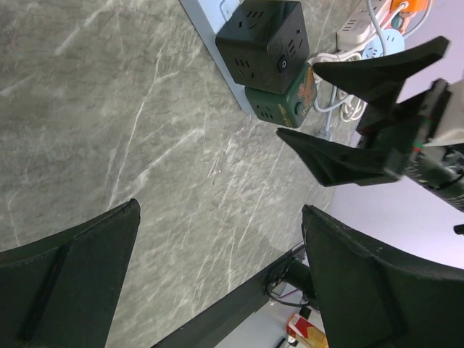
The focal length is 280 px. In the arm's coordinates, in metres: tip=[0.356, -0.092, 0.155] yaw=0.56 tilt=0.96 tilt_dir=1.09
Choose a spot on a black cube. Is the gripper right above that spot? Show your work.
Black cube: pixel (263, 46)
Going straight down, the gripper lands at: (87, 146)
Offset right in the image: about 0.119 m
Offset up in the image: about 0.075 m
Image right, in the arm's axes = (cos(yaw), sin(yaw)) = (cos(0.56), sin(0.56)) = (0.847, 0.531)
Image up, in the arm's axes = (-sin(yaw), cos(yaw)) = (-0.531, 0.847)
Move = offset right * image right + offset up * image up = 0.119 * (0.847, 0.531) + 0.075 * (-0.531, 0.847) = (0.061, 0.127) m
Goal = tip + move = (0.356, -0.092) + (0.061, 0.127) = (0.417, 0.035) m
Length of the move = sqrt(0.061^2 + 0.127^2) = 0.141 m
Lined up (within 0.02 m)? 0.141 >= 0.02, so no
